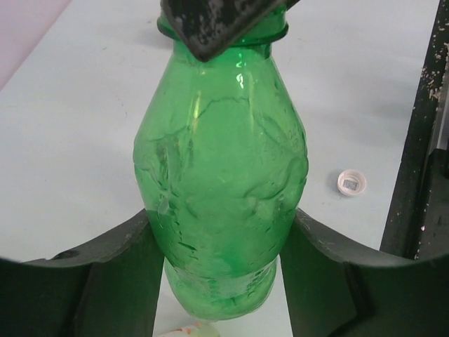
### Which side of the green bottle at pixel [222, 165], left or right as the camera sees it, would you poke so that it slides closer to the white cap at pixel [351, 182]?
Left

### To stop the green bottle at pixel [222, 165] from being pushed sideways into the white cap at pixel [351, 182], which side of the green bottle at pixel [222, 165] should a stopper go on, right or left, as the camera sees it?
Right

